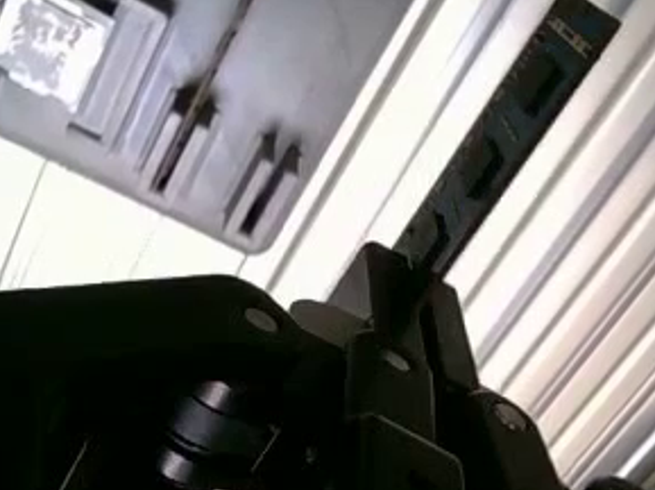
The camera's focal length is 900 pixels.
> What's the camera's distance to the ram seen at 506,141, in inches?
5.5 in
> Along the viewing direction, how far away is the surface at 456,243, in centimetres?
14.8 cm
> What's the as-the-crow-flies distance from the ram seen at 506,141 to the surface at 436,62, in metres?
0.209 m
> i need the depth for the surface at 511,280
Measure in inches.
15.1 in
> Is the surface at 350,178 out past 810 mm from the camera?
No
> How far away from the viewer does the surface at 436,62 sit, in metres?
0.343 m
